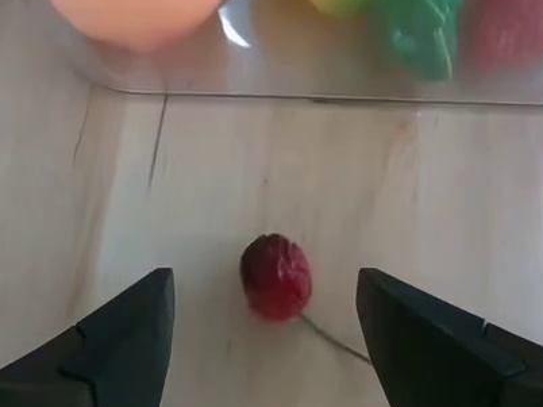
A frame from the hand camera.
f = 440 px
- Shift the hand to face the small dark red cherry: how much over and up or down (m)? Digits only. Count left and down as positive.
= +0.001, -0.005
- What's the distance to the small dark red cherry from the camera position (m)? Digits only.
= 0.105
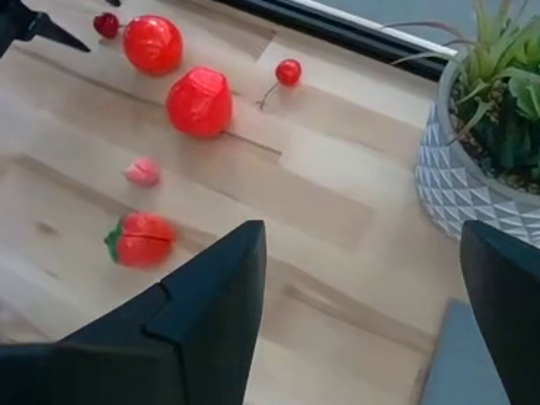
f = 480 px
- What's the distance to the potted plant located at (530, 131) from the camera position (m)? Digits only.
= 0.262
